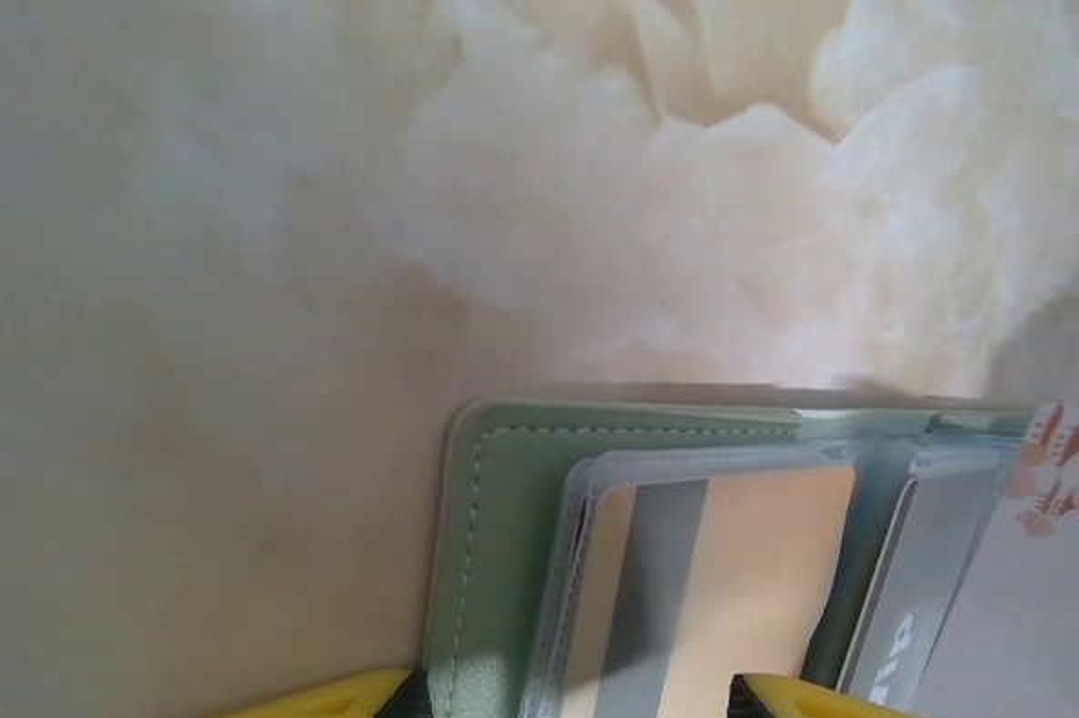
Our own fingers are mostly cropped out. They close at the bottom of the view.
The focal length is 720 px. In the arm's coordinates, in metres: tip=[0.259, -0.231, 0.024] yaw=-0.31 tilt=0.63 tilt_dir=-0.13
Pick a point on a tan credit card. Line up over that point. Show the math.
Tan credit card: pixel (766, 565)
Going straight down, the gripper lands at: (572, 700)
Offset right in the picture ≈ 0.036 m
Offset up in the picture ≈ 0.009 m
Picture right, in the arm's axes = (cos(yaw), sin(yaw)) = (cos(-0.31), sin(-0.31)) = (0.952, -0.305)
Picture up, in the arm's axes = (-sin(yaw), cos(yaw)) = (0.305, 0.952)
Move = offset right * picture right + offset up * picture up = 0.036 * (0.952, -0.305) + 0.009 * (0.305, 0.952) = (0.037, -0.002) m
Target = tip + move = (0.259, -0.231) + (0.037, -0.002) = (0.296, -0.233) m
Length of the move = sqrt(0.037^2 + (-0.002)^2) = 0.037 m
Lined up already (within 0.02 m)? 0.037 >= 0.02, so no
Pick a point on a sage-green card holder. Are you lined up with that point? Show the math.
Sage-green card holder: pixel (478, 547)
Going straight down, the gripper lands at: (572, 700)
Offset right in the picture ≈ -0.009 m
Offset up in the picture ≈ 0.022 m
Picture right, in the arm's axes = (cos(yaw), sin(yaw)) = (cos(-0.31), sin(-0.31)) = (0.952, -0.305)
Picture up, in the arm's axes = (-sin(yaw), cos(yaw)) = (0.305, 0.952)
Move = offset right * picture right + offset up * picture up = -0.009 * (0.952, -0.305) + 0.022 * (0.305, 0.952) = (-0.002, 0.024) m
Target = tip + move = (0.259, -0.231) + (-0.002, 0.024) = (0.257, -0.207) m
Length of the move = sqrt((-0.002)^2 + 0.024^2) = 0.024 m
Lined up (within 0.02 m)? 0.024 >= 0.02, so no
